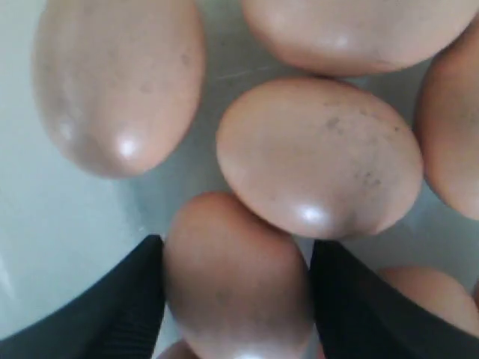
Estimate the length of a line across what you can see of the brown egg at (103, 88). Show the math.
True span ≈ 4.2 cm
Opposite edges: (35, 88), (200, 88)
Apparent span = 200 − 35 = 165 px
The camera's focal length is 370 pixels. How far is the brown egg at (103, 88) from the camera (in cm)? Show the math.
Depth = focal length × true span / apparent span = 370 × 4.2 / 165 = 9.4 cm
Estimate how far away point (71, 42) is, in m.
0.090
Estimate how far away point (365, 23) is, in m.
0.084
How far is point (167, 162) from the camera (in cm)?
13.2
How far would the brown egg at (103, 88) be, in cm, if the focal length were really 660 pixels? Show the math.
Depth = focal length × true span / apparent span = 660 × 4.2 / 165 = 16.8 cm
